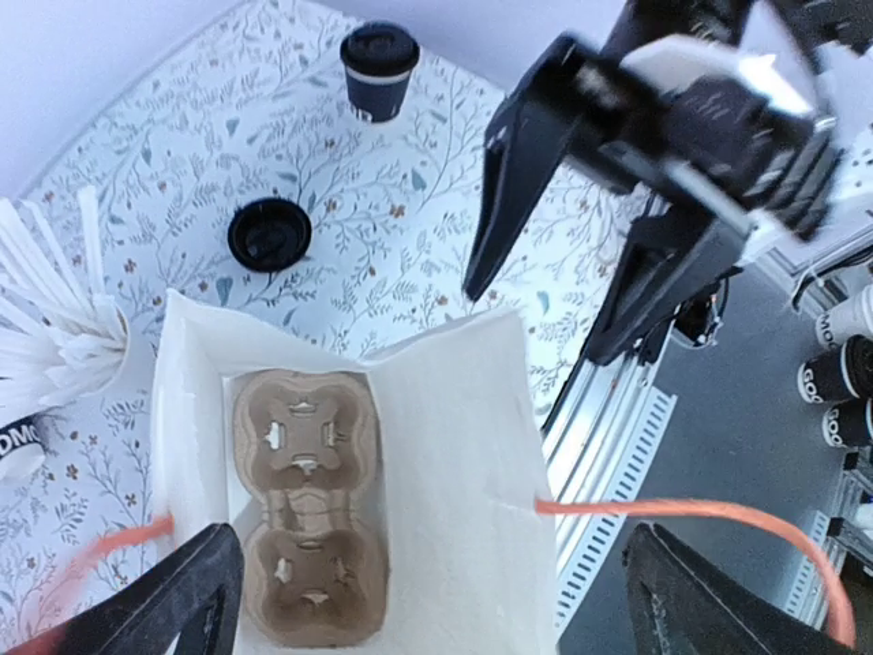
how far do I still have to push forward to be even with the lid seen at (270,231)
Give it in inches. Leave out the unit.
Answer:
16.1
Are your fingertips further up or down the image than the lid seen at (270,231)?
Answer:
down
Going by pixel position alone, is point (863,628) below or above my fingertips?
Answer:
below
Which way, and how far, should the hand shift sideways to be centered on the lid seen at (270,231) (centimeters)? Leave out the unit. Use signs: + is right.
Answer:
-17.7
